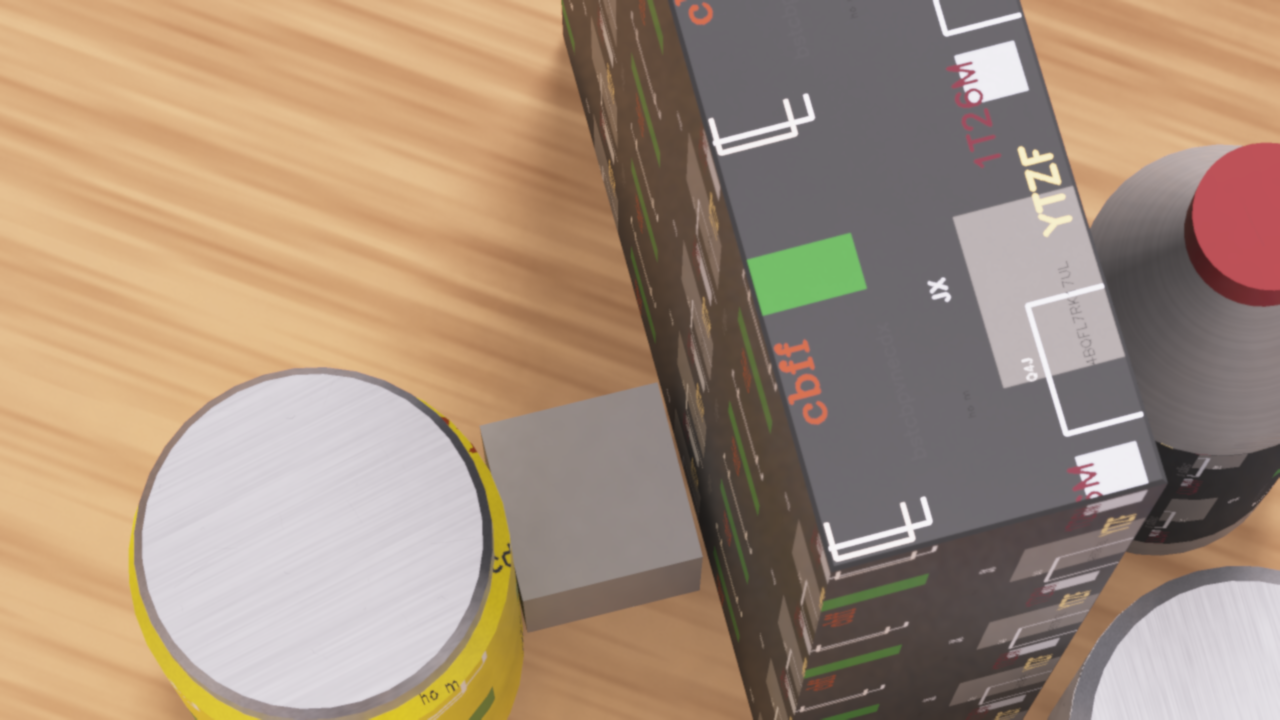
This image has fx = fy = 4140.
Input: How much is the distance from the spot at 968,258 to the cube at pixel 594,507?
1) 25 centimetres
2) 16 centimetres
Output: 1)
Input: Measure how far the jar at pixel 327,558 and the spot at 1106,460 are from each other.
1) 40 centimetres
2) 10 centimetres
3) 20 centimetres
4) 5 centimetres
Output: 3)
Input: Camera-to-cube at pixel 594,507 range?
1) 94 centimetres
2) 45 centimetres
3) 21 centimetres
Output: 1)
Input: If you measured straight from the spot at 868,559 to the spot at 358,434 with a ruler, what would you get?
1) 9 centimetres
2) 18 centimetres
Output: 2)
